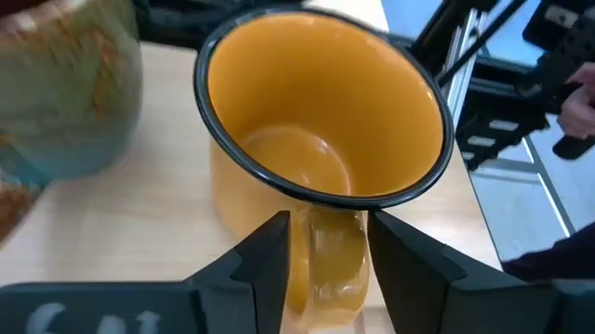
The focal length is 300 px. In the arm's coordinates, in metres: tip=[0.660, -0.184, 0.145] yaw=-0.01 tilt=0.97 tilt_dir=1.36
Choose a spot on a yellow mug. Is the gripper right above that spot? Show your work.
Yellow mug: pixel (325, 114)
Going straight down, the gripper lands at: (328, 222)
Gap right in the image ≈ 0.009 m
Gap up in the image ≈ 0.074 m
Image right, in the arm's axes = (cos(yaw), sin(yaw)) = (cos(-0.01), sin(-0.01)) = (1.000, -0.010)
Image up, in the arm's axes = (-sin(yaw), cos(yaw)) = (0.010, 1.000)
Move = gap right × image right + gap up × image up = 0.009 × (1.000, -0.010) + 0.074 × (0.010, 1.000) = (0.010, 0.074) m
Goal = tip + move = (0.660, -0.184) + (0.010, 0.074) = (0.670, -0.110) m
Length of the move = √(0.010² + 0.074²) = 0.075 m
Lined up (within 0.02 m)? 0.075 ≥ 0.02, so no
